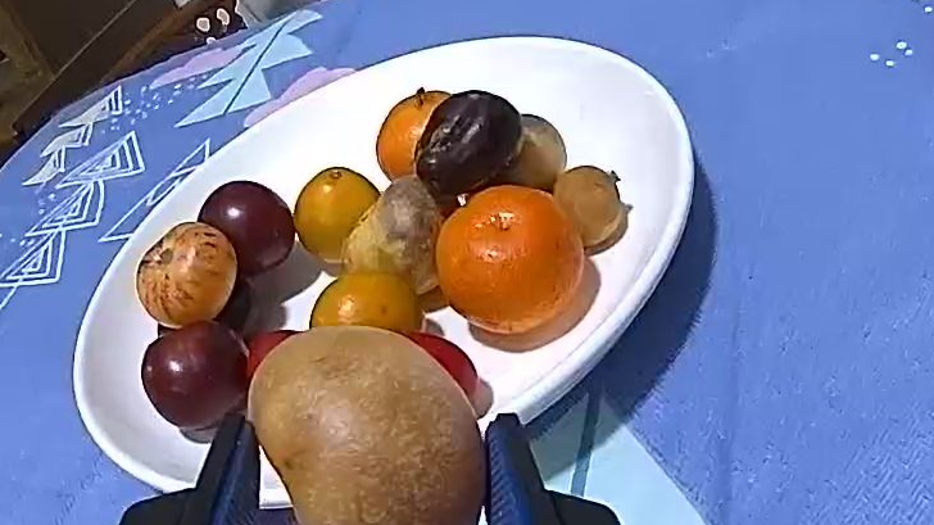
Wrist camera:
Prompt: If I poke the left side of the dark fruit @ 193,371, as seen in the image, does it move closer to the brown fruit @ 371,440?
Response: yes

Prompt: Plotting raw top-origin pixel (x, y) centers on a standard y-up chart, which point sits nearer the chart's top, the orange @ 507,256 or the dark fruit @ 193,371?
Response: the dark fruit

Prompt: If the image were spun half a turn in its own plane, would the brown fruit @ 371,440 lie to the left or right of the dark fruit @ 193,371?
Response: left

